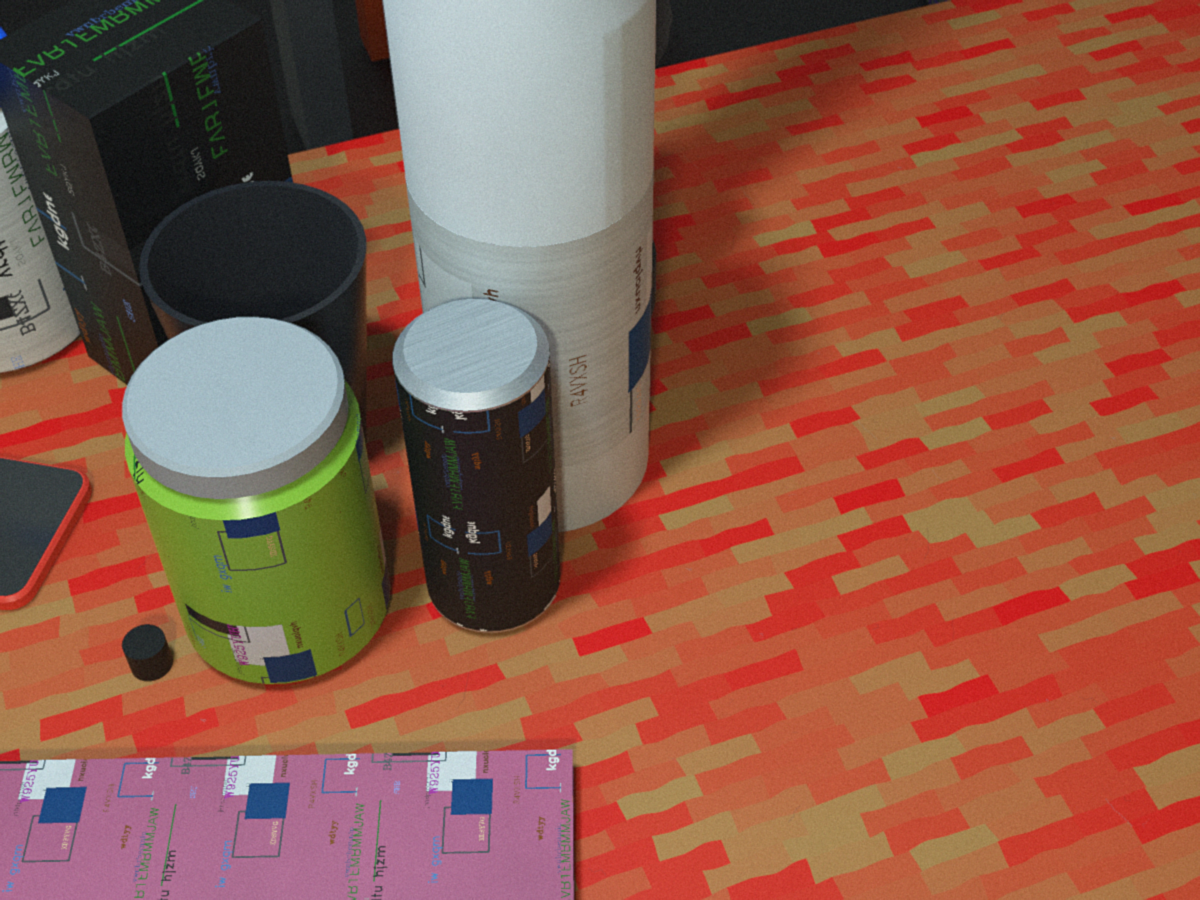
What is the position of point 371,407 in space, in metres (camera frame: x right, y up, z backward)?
(-0.100, 0.019, -0.710)

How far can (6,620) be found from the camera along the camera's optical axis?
0.636 metres

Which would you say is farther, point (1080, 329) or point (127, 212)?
point (1080, 329)

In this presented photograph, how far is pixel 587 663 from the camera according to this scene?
0.619 meters

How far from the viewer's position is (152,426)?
535 mm

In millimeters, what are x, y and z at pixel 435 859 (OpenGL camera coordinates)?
(-56, -140, -552)

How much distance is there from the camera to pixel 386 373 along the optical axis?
723 millimetres

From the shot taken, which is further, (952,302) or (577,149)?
(952,302)

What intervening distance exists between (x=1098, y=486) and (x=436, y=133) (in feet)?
1.064

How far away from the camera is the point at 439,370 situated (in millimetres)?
537

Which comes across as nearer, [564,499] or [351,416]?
[351,416]

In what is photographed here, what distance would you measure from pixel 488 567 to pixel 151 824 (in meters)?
0.148

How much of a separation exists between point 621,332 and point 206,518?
0.165 metres

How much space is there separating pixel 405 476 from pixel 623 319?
0.464 ft

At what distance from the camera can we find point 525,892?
54.4 centimetres

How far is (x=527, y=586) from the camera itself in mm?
610

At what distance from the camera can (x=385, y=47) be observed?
2334 millimetres
